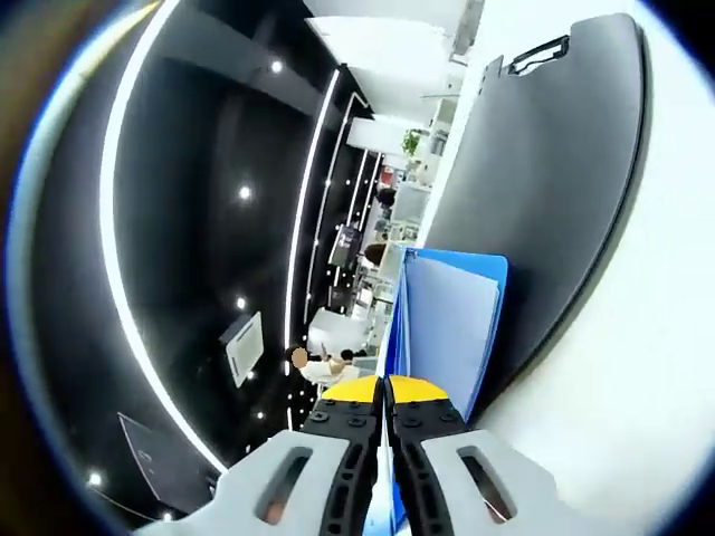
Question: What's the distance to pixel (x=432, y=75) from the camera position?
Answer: Its depth is about 101.0 in.

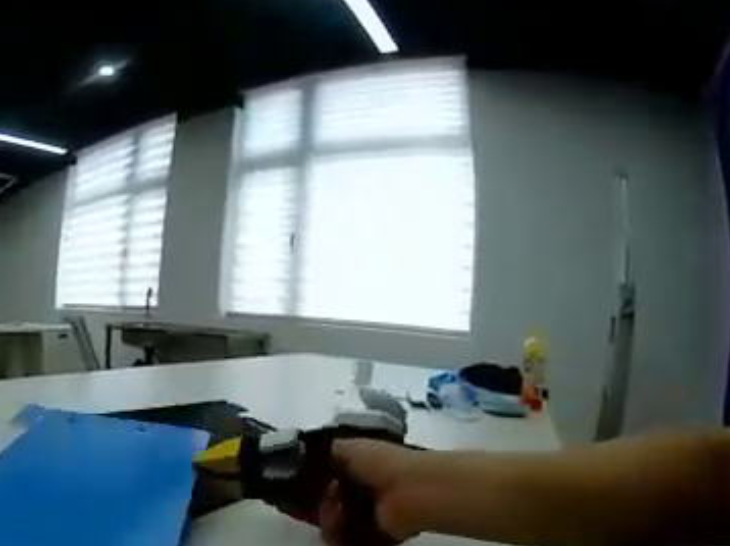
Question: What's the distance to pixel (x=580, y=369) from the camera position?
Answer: Its depth is about 81.0 in.

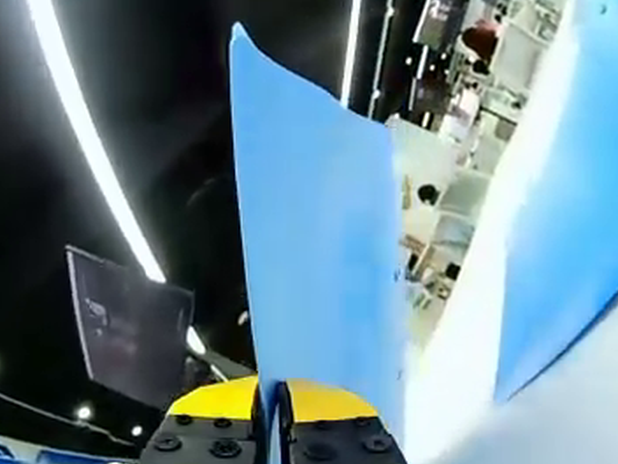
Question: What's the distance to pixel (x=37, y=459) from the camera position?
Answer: Its depth is about 73.2 in.

